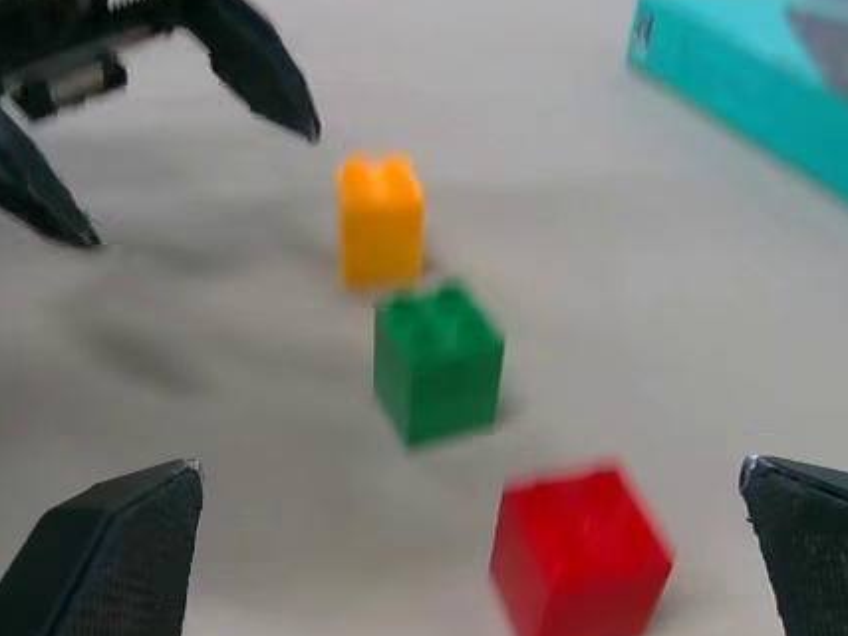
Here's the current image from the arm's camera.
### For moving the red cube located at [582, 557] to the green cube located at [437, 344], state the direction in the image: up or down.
up

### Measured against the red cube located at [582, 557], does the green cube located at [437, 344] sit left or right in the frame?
left

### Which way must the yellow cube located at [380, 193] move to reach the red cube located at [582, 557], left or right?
right

